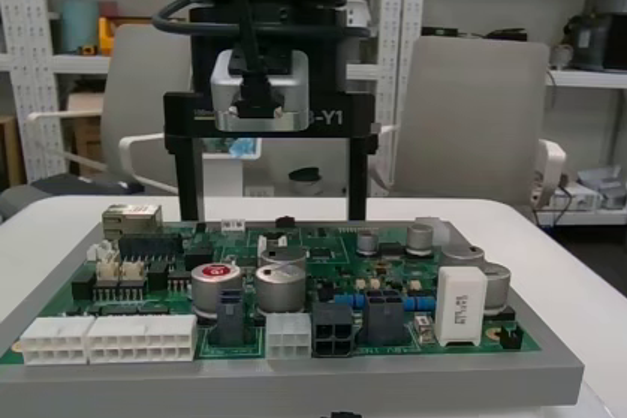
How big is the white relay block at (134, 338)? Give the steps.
Actual span ≈ 3.2 cm
Opposite edges: (87, 340), (196, 337)
Span in the image = √((196 − 87)² + (340 − 337)²) = 109 px
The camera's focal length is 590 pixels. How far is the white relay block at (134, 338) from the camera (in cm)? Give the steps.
Distance from the camera = focal length × actual span ÷ span in the image = 590 × 3.2 ÷ 109 = 17.3 cm
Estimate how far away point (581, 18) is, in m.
2.749
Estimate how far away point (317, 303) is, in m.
0.192
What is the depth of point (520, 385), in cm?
18.1
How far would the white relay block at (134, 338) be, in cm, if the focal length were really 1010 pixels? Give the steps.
Distance from the camera = focal length × actual span ÷ span in the image = 1010 × 3.2 ÷ 109 = 29.7 cm
